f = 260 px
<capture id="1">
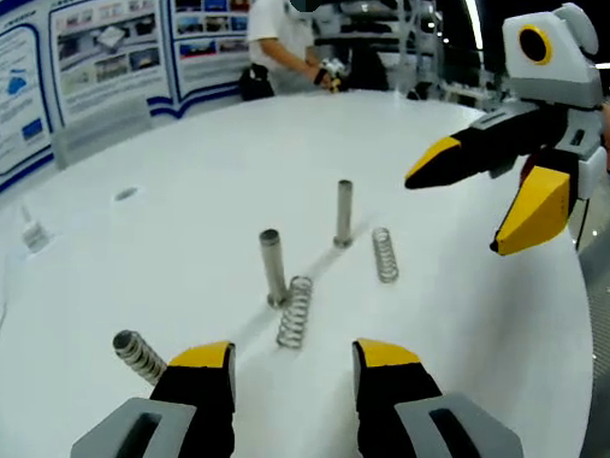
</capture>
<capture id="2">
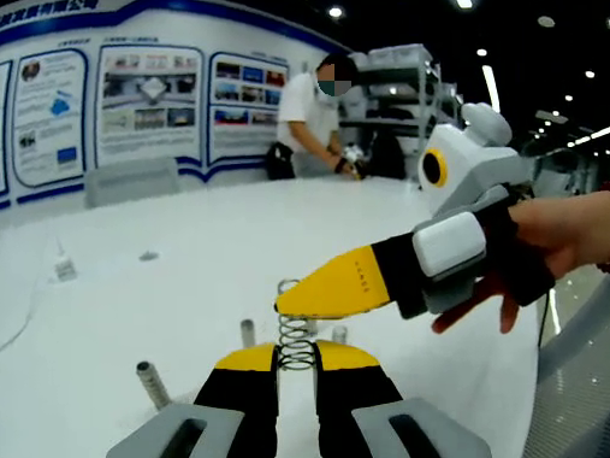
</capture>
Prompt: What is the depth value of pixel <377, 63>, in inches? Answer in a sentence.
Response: The depth at pixel <377, 63> is 84.0 inches.

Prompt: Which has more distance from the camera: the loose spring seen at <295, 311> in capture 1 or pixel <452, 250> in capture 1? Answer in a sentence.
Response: Between pixel <452, 250> in capture 1 and the loose spring seen at <295, 311> in capture 1, the object deeper in the scene is pixel <452, 250> in capture 1.

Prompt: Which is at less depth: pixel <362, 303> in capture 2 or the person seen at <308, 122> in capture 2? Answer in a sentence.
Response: Between pixel <362, 303> in capture 2 and the person seen at <308, 122> in capture 2, the one that comes first in depth is pixel <362, 303> in capture 2.

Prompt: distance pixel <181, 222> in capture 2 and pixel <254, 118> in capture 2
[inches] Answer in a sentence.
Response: The actual distance between pixel <181, 222> in capture 2 and pixel <254, 118> in capture 2 is close to 82.5 inches.

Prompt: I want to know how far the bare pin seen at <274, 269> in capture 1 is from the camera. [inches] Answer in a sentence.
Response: The bare pin seen at <274, 269> in capture 1 sits 5.8 inches from the camera.

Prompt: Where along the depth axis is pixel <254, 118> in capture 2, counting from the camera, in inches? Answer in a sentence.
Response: The camera sees pixel <254, 118> in capture 2 at a depth of 94.3 inches.

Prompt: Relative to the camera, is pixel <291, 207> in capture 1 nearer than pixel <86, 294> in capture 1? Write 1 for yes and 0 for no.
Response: 0

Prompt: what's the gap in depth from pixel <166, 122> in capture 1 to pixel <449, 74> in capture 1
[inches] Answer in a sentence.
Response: The depth of pixel <449, 74> in capture 1 minus the depth of pixel <166, 122> in capture 1 comes out to 76.1 inches.

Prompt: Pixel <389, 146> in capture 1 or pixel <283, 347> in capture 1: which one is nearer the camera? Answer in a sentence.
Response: Of pixel <389, 146> in capture 1 and pixel <283, 347> in capture 1, nearest the camera position is pixel <283, 347> in capture 1.

